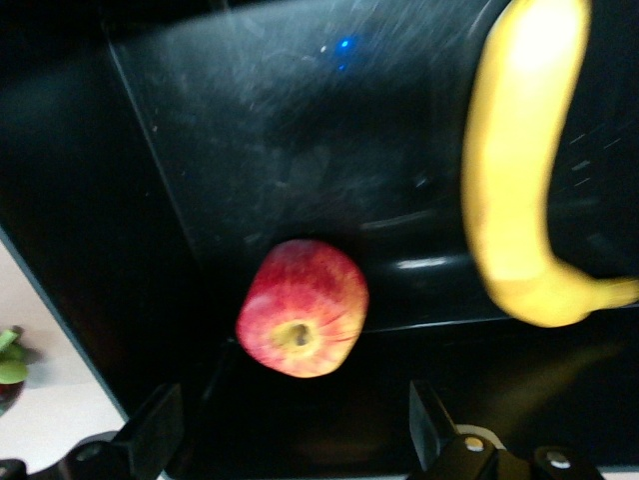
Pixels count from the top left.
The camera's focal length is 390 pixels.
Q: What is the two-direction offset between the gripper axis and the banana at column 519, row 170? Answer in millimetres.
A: right 100 millimetres, up 95 millimetres
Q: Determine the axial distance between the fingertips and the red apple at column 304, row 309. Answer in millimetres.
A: 27 millimetres
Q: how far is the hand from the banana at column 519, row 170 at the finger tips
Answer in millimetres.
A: 139 millimetres
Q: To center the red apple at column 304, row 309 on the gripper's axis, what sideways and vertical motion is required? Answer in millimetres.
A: right 1 millimetre / up 28 millimetres
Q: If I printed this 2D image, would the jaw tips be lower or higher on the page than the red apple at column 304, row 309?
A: lower
